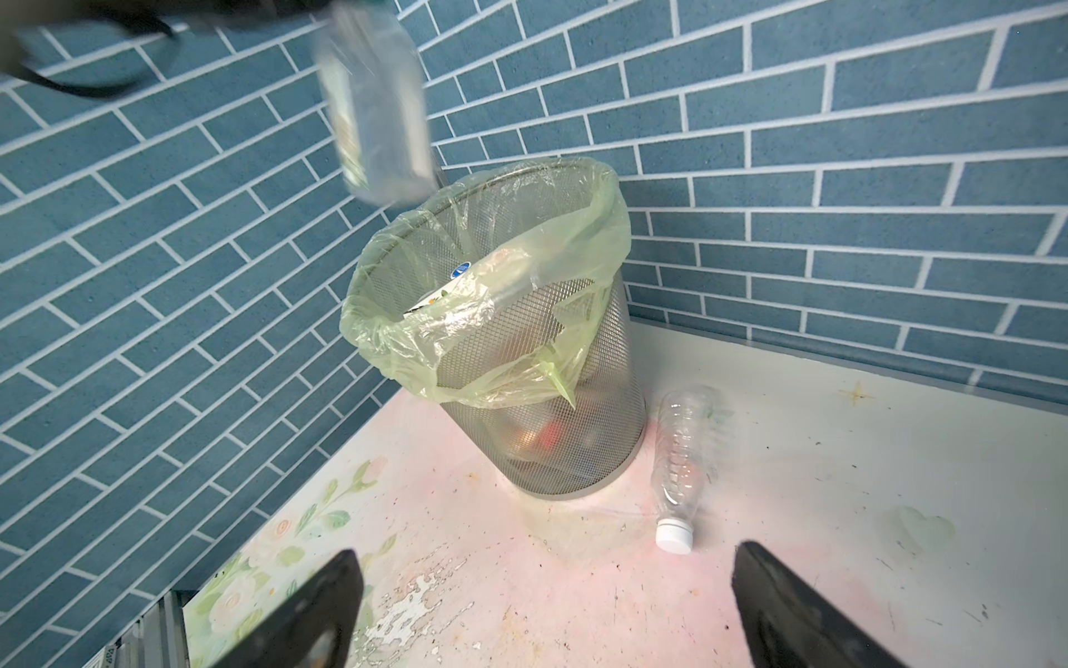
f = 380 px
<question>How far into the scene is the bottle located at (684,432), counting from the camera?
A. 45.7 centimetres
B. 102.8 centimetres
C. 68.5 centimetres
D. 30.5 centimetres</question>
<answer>A</answer>
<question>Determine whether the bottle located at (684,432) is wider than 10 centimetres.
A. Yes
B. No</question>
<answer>B</answer>
